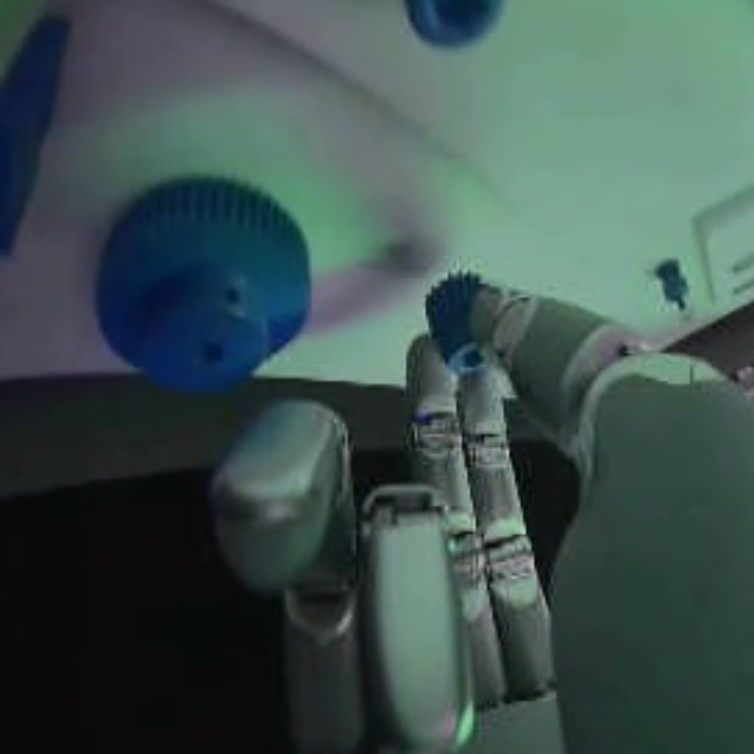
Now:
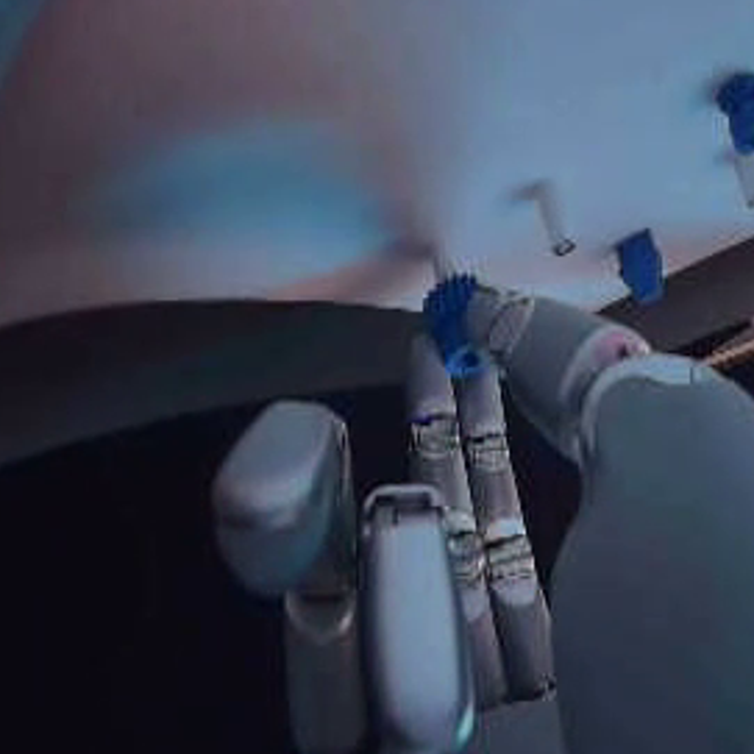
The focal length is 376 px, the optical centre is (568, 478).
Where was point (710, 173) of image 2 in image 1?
[660, 304]
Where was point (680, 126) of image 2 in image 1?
[636, 290]
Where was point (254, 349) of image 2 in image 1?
[369, 417]
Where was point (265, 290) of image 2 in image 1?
[402, 384]
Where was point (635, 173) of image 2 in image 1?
[613, 314]
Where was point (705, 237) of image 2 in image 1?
[666, 335]
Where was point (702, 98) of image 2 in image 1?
[646, 277]
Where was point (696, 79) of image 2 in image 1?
[641, 271]
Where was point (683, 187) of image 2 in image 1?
[644, 314]
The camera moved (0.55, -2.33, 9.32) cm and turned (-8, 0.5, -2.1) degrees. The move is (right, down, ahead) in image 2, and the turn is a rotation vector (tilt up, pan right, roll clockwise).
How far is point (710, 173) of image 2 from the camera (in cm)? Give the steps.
Same point in image 1: (660, 304)
Lens distortion: too large to triangulate
Estimated depth ≈ 12.5 cm
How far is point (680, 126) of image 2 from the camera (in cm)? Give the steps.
Same point in image 1: (636, 290)
Lens distortion: too large to triangulate
Estimated depth ≈ 9.4 cm
